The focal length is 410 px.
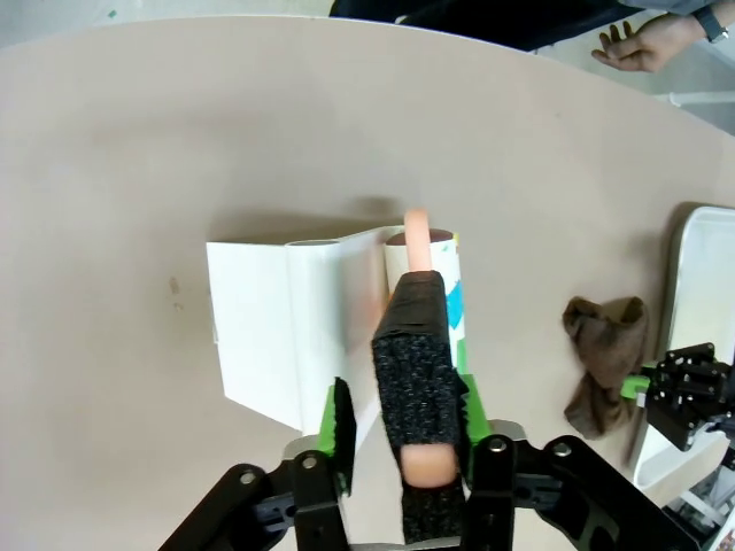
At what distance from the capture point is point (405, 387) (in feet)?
0.340

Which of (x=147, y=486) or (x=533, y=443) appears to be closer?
(x=147, y=486)

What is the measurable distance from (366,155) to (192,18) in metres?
0.145

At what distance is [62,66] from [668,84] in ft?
6.442

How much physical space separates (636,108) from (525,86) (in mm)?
143

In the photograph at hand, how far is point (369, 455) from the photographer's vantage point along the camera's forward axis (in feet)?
1.021

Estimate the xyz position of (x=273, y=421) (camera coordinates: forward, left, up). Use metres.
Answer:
(0.280, 0.072, -0.088)

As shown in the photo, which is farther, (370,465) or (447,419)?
(370,465)

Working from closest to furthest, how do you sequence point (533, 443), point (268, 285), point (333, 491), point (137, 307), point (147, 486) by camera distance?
point (333, 491) → point (268, 285) → point (137, 307) → point (147, 486) → point (533, 443)

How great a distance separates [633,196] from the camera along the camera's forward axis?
1.098 feet

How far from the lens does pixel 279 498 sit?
9.4cm

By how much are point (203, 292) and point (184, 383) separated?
65mm

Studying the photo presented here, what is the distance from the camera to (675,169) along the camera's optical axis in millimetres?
349

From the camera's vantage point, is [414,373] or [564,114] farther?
[564,114]

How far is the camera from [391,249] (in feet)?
0.691

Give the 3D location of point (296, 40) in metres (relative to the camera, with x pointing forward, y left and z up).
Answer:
(0.220, 0.048, 0.159)

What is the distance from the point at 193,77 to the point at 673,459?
709mm

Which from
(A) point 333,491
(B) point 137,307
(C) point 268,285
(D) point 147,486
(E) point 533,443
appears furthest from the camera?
(E) point 533,443

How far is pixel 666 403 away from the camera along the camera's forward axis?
0.297m

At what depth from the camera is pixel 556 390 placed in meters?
0.359

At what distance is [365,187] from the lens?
258 millimetres

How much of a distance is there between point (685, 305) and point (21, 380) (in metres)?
0.656

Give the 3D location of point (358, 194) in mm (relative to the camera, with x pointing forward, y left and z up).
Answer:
(259, 10, 66)
